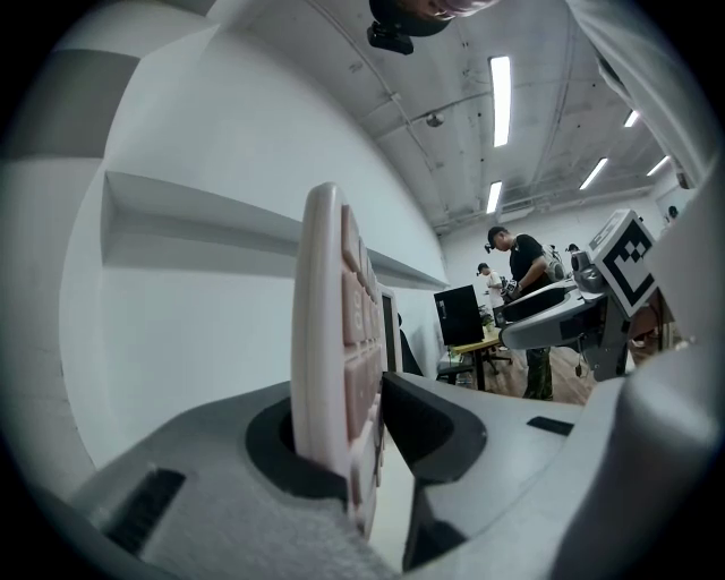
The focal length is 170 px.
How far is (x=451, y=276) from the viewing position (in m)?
4.684

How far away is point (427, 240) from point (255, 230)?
2.885 meters

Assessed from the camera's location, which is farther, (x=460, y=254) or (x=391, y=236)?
(x=460, y=254)

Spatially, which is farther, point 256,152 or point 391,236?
point 391,236

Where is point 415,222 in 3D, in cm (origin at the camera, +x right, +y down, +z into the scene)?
(75.0, -91.7, 229.4)

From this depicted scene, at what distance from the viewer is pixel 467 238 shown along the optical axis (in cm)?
443.9

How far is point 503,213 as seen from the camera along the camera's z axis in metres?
3.732

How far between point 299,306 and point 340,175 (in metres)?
0.990

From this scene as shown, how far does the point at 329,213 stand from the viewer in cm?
6.7

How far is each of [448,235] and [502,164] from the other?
8.354 feet

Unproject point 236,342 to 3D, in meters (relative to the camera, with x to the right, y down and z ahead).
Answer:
(-0.372, 0.165, 0.423)

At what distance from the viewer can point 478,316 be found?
4.095ft

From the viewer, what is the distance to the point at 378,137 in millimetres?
1665

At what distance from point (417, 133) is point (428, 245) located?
5.886 feet

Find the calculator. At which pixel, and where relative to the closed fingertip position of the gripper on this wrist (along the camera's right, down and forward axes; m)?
(334, 351), offset (-0.018, -0.030, -0.052)

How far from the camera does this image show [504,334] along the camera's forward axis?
147mm

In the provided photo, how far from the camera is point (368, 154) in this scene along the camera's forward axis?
4.520 feet

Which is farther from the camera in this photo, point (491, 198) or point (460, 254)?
point (460, 254)
